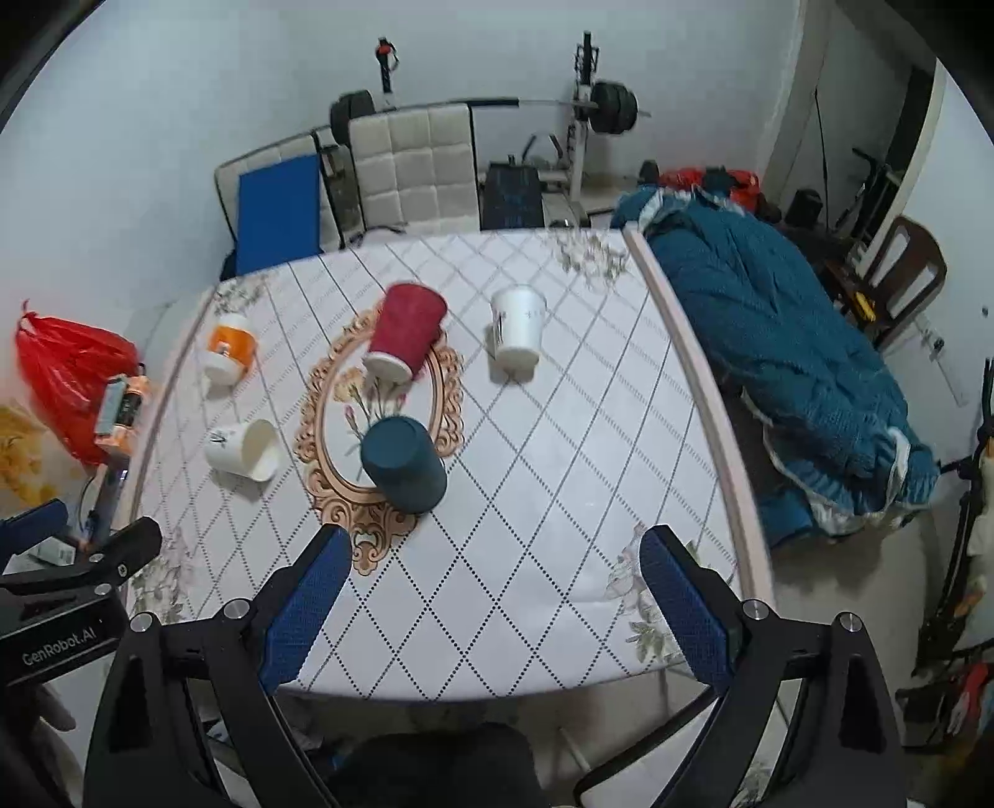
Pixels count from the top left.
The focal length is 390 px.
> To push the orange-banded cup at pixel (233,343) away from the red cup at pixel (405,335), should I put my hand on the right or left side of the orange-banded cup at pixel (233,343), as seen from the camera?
right
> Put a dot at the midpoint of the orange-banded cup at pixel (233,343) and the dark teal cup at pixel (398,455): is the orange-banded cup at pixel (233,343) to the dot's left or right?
left
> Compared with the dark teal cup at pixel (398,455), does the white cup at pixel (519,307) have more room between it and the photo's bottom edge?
yes
